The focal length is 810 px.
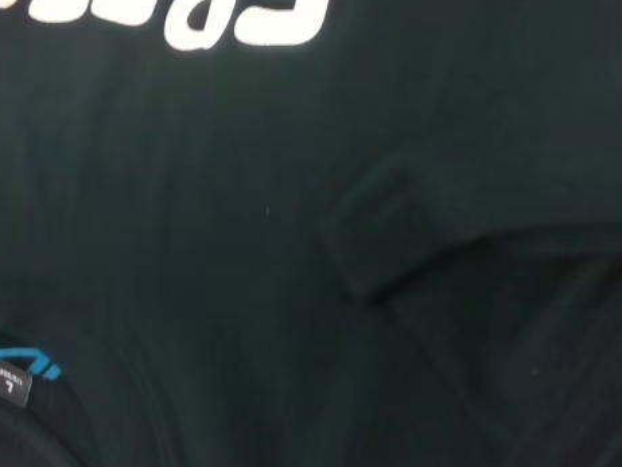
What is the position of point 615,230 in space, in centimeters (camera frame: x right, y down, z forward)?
(7.5, -0.1, 20.4)

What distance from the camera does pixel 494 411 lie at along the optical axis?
211 mm

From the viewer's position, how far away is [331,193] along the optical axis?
9.81 inches

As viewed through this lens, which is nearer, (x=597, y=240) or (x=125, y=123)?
(x=597, y=240)

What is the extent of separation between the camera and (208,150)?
0.28 meters

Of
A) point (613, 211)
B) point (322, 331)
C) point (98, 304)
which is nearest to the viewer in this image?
point (613, 211)

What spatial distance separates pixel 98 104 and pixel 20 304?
0.08 m

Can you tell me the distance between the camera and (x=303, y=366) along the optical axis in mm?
243

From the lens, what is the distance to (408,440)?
222mm

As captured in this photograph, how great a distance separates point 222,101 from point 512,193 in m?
0.11

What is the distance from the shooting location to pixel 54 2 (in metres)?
0.34

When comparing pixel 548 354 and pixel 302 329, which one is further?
pixel 302 329

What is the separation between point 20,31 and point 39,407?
0.513 feet

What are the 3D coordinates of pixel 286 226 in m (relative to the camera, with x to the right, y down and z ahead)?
(-0.008, -0.002, 0.255)

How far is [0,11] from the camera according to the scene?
354 mm

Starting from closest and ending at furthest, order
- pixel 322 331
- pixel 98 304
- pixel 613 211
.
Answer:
pixel 613 211
pixel 322 331
pixel 98 304

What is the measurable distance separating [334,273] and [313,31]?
0.08 m

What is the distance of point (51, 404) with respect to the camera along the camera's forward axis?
0.999ft

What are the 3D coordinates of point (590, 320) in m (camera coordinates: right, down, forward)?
(0.069, 0.022, 0.206)

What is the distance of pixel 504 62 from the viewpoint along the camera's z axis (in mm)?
229

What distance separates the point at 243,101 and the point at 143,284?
72 mm

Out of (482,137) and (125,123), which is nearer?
(482,137)
